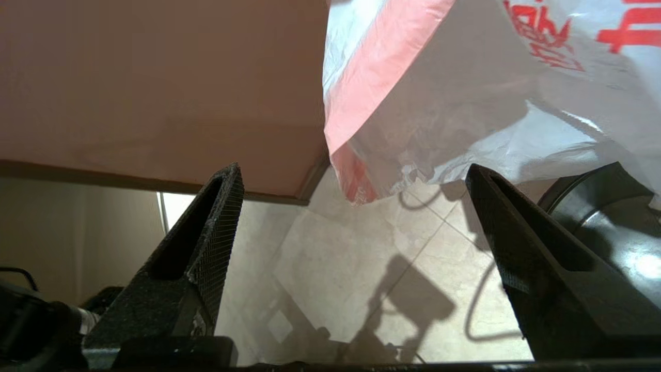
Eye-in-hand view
Question: How far back from the lens is the spot at pixel (x=30, y=96)? Measure in metres. Round it.
Answer: 0.39

Question: Which is closer to where the photo was taken from, the spot at pixel (x=305, y=176) or the spot at pixel (x=279, y=59)?
Answer: spot at pixel (x=279, y=59)

Question: How far into the scene is the spot at pixel (x=371, y=261), counting from the camera? Measure in metres. Round it.
Answer: 0.72

Question: Identify whichever of the spot at pixel (x=291, y=172) and the spot at pixel (x=72, y=53) lies farther from the camera.
Answer: spot at pixel (x=291, y=172)

Question: How much distance separates the camera from the spot at pixel (x=290, y=188)? Measure in metres. Round it.
Answer: 0.80

